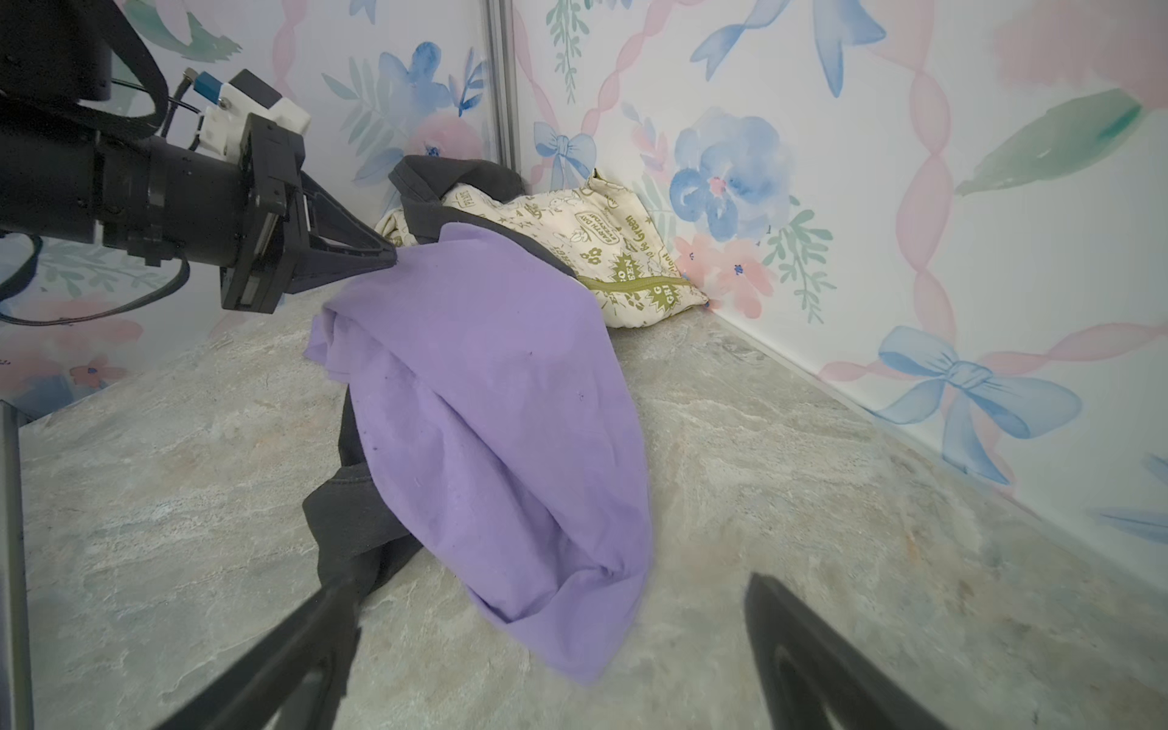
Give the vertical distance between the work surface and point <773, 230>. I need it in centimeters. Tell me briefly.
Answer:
Its height is 11.7 centimetres.
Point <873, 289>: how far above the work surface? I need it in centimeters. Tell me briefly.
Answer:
It's 10.7 centimetres up.
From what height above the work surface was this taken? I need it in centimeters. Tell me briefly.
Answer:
The camera is at 38.0 centimetres.
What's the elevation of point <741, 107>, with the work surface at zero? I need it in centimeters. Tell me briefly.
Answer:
Its height is 21.5 centimetres.
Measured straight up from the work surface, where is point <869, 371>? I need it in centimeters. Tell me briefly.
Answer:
Its height is 2.4 centimetres.
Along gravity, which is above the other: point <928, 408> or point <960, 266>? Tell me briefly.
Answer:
Point <960, 266> is higher.
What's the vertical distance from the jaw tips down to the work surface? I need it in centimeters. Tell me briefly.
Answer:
The drop is 27.5 centimetres.
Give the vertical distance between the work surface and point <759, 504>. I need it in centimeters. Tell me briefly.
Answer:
Its height is 0.0 centimetres.
